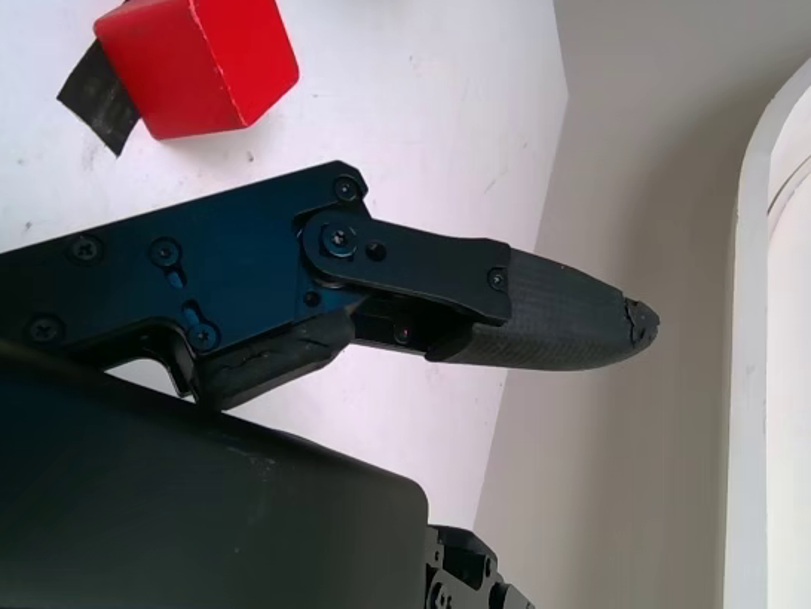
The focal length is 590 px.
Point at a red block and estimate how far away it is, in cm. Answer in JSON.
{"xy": [202, 57], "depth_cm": 20.4}
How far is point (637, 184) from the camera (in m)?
1.06
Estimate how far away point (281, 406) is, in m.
0.36
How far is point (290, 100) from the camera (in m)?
0.32
